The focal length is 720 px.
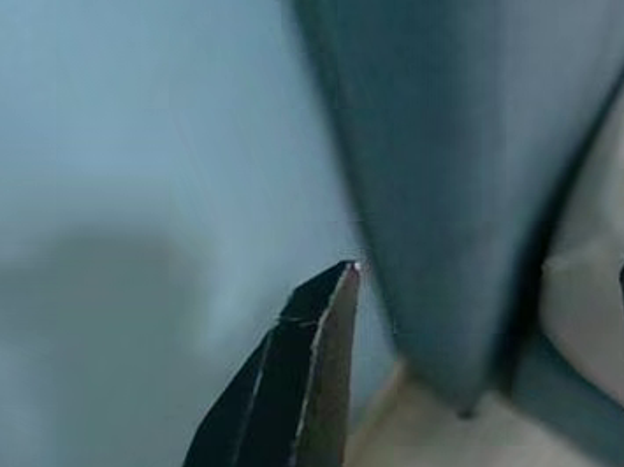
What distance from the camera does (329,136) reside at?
348 millimetres

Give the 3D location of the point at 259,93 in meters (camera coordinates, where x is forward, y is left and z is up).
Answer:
(0.287, 0.020, 0.055)

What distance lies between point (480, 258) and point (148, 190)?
184 mm

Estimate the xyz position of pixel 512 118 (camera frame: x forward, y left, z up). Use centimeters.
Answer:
(28.0, -8.0, 4.6)

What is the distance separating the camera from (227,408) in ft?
0.28

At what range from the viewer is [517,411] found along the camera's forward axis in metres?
0.76

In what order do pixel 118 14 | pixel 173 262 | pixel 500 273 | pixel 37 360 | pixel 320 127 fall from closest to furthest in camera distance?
1. pixel 118 14
2. pixel 37 360
3. pixel 173 262
4. pixel 320 127
5. pixel 500 273

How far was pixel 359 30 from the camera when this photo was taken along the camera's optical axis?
25.3 centimetres

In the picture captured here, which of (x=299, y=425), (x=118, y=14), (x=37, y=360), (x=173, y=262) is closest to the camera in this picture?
(x=299, y=425)

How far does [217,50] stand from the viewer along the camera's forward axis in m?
0.25

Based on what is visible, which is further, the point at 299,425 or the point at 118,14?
the point at 118,14

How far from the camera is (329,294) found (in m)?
0.10

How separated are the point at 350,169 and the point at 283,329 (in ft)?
0.93

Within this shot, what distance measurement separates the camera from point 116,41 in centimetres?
21.5

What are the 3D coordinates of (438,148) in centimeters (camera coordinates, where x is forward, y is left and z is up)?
(28.5, -5.1, 3.4)

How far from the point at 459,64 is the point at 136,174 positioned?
0.11 metres

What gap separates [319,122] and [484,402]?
0.53 meters

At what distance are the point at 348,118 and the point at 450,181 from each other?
0.05 metres

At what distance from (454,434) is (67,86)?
66.1 cm

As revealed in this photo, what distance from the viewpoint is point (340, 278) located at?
106mm

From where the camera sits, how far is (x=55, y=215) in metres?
0.23

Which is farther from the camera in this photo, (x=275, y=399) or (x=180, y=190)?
(x=180, y=190)

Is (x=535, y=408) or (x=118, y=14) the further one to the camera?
(x=535, y=408)
